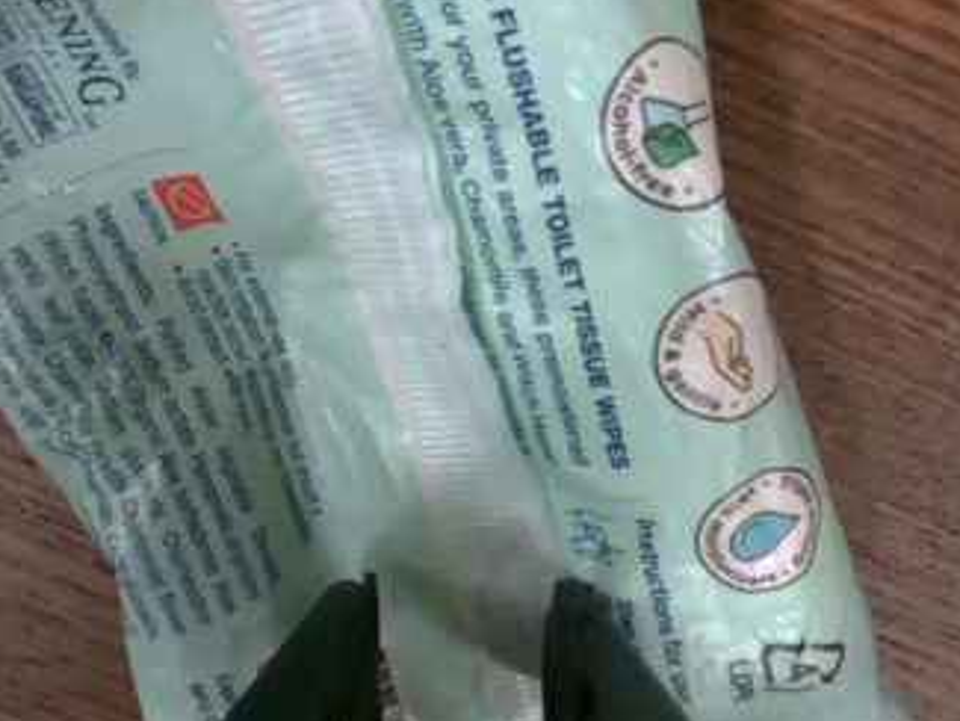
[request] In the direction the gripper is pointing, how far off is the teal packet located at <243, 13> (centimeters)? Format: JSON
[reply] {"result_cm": 1.5}
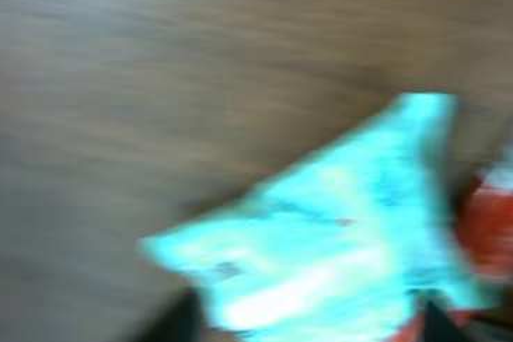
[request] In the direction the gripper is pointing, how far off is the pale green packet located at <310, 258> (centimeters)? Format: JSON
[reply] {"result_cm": 6.5}
